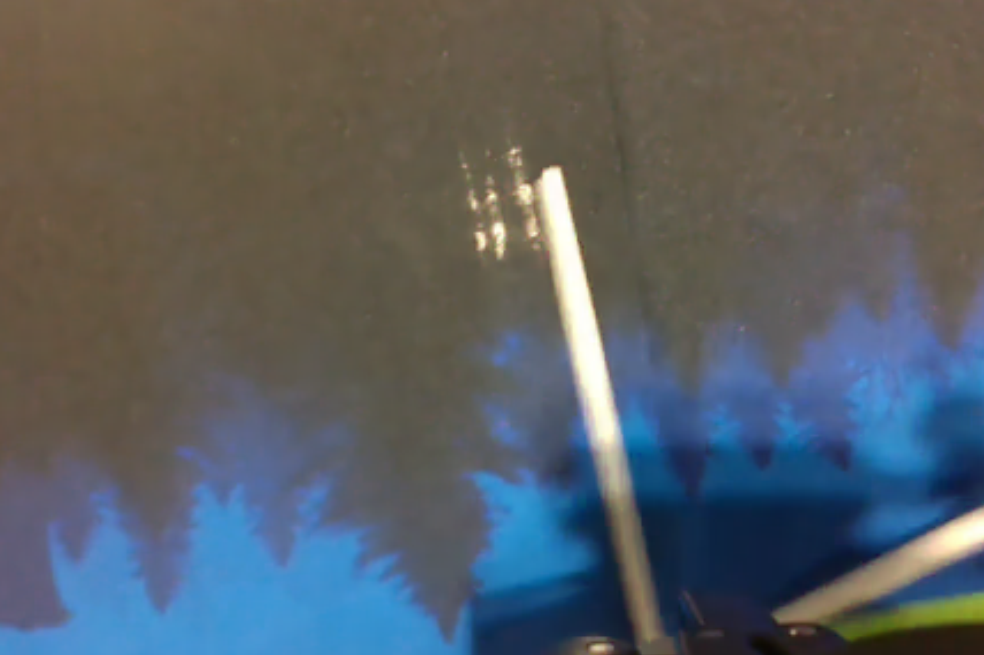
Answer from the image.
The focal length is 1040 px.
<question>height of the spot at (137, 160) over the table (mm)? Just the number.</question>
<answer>0</answer>
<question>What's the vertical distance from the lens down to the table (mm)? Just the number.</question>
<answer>324</answer>
